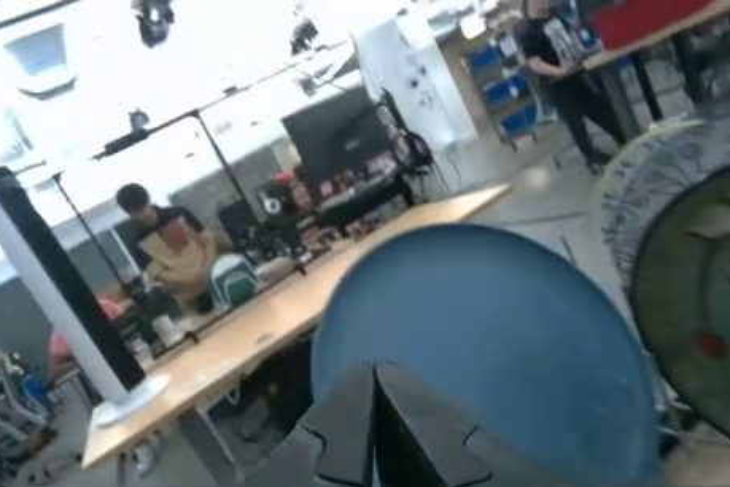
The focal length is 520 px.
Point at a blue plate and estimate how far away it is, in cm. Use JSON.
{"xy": [460, 303], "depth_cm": 41.6}
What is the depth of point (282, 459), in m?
0.065
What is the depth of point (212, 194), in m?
3.346
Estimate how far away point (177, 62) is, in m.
4.155
